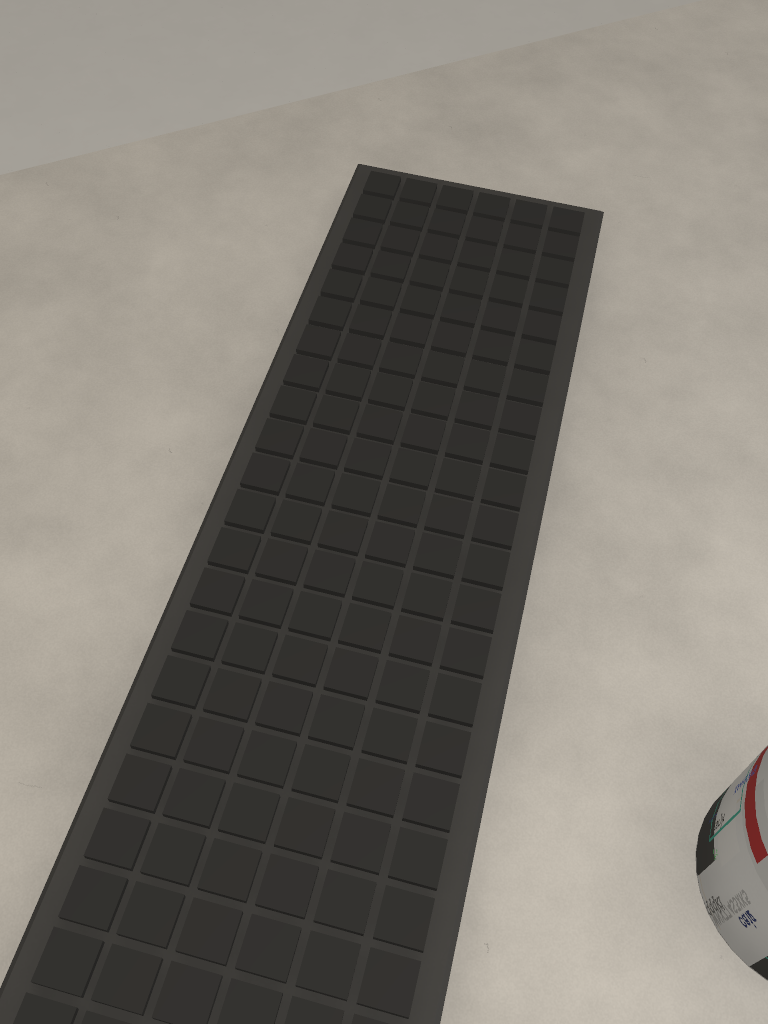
* **camera range to the keyboard near (332, 643):** 0.370 metres
* **the surface at (707, 682) depth:** 0.383 metres
* **which nearer the surface at (141, 557) vs the surface at (452, 805):** the surface at (452, 805)
* **the surface at (176, 594) camera depth:** 0.379 metres
* **distance from camera to the surface at (327, 160):** 0.550 metres
* **closer: the surface at (347, 1009) or the surface at (630, 721):** the surface at (347, 1009)
